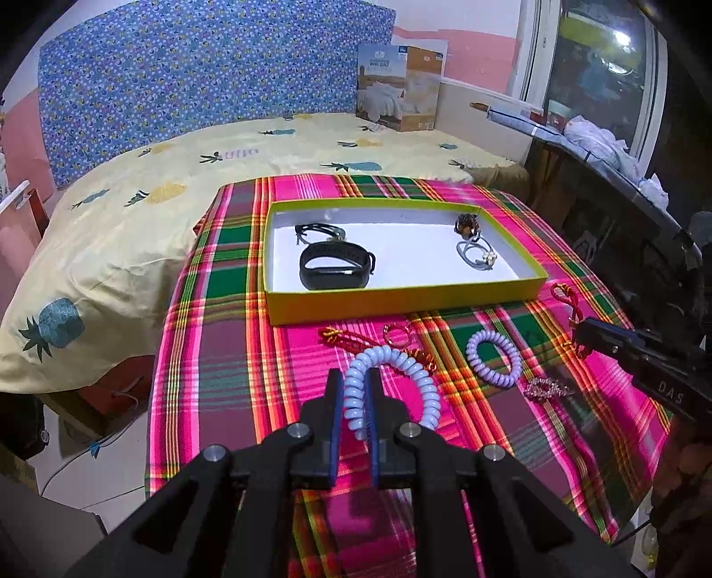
depth of the tray @ [400, 300]
Measure in millimeters. Number only.
Answer:
208
Now determine: the pineapple sheet @ [133, 213] or the point at [426, 293], which is farther from the camera?
Answer:
pineapple sheet @ [133, 213]
I'd like to know which is nearer the camera: the point at [141, 387] or the cardboard box @ [400, 89].
Answer:
point at [141, 387]
Nearer to camera: the point at [578, 267], or the point at [519, 246]?
Answer:
point at [519, 246]
quick check: the point at [471, 143] or the point at [224, 271] closer to cam?
Answer:
point at [224, 271]
how far away is the tray @ [400, 300] from the pineapple sheet @ [133, 213]
Measure in millimeters. Number only.
Answer:
609
Tell me the distance from the viewpoint to the point at [340, 426]. Measure in millimeters. Number only.
Answer:
85
Quick check: how far is the cardboard box @ [400, 89] from the point at [224, 271] (millimeters)? Number only.
Answer:
1417
